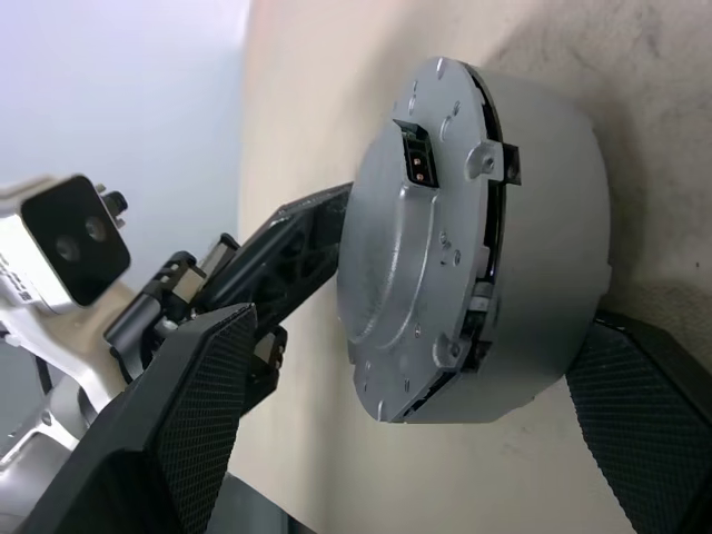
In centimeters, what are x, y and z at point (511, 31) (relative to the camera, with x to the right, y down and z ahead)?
(4.4, -6.8, 12.2)

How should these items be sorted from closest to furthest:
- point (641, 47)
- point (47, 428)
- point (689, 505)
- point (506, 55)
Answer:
1. point (689, 505)
2. point (641, 47)
3. point (506, 55)
4. point (47, 428)

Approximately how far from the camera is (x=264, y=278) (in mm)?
146

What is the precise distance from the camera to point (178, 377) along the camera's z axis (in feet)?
0.214

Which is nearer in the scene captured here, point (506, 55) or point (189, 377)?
point (189, 377)

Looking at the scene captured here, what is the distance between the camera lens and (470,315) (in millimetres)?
75

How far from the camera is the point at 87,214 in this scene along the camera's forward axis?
14.9 centimetres

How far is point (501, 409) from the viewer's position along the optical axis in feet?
0.299

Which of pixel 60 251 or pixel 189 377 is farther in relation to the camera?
pixel 60 251

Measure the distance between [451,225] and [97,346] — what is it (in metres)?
0.127

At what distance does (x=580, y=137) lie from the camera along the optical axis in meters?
0.082

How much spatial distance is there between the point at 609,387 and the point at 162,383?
73 mm

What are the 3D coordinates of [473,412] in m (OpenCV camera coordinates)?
(0.024, 0.029, 0.089)

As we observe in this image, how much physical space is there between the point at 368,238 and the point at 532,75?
6.2 cm

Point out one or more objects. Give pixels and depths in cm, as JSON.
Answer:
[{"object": "lid", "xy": [406, 279], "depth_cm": 9.2}, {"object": "housing", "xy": [534, 268], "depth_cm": 7.4}]

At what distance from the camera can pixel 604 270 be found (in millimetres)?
80

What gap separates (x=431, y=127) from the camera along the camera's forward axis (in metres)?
0.097

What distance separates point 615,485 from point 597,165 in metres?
0.057
